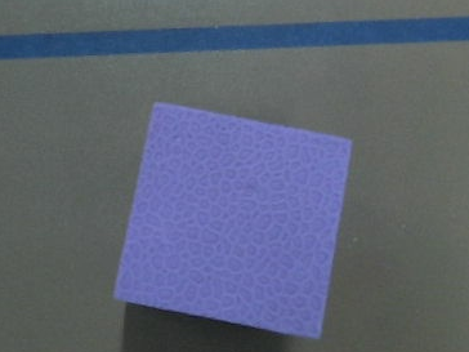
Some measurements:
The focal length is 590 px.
Would you mind estimating how wide the purple block is? Reply in plain English. -> Probably around 61 mm.
